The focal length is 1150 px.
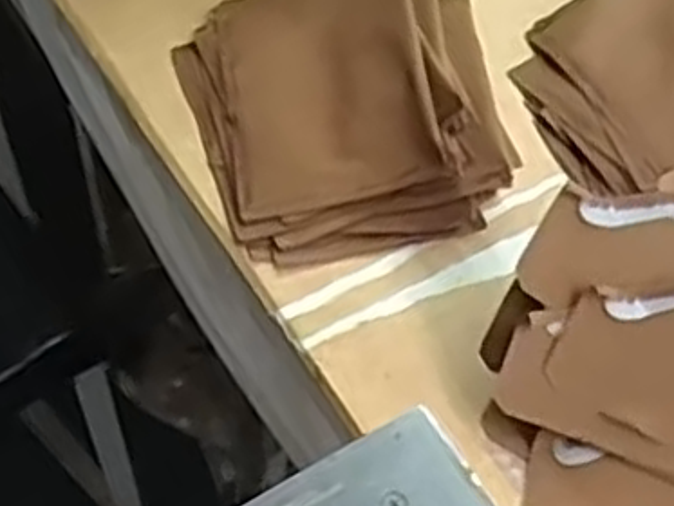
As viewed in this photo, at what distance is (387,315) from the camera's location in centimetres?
73.9

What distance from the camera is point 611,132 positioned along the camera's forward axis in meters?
0.826

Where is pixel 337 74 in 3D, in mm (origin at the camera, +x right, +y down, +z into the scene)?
(0, -122, 805)

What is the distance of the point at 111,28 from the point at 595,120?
14.26 inches

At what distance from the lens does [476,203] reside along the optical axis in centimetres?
77.6

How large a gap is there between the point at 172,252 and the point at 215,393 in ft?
0.632

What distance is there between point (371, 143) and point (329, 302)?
4.40 inches

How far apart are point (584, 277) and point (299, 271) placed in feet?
0.618

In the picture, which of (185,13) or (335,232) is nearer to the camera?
(335,232)

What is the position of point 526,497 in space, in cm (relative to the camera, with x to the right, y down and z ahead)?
(11.4, 14.7, 68.4)

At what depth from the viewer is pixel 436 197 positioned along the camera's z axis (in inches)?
30.04

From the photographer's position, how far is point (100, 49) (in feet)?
2.829

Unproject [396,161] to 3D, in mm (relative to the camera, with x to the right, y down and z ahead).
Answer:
(39, -60, 765)

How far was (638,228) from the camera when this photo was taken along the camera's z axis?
2.217 feet

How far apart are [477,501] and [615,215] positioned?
21.1 cm

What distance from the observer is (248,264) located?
0.760 metres

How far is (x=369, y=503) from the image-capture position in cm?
54.6

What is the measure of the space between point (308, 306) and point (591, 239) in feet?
0.616

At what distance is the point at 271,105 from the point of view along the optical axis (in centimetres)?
80.8
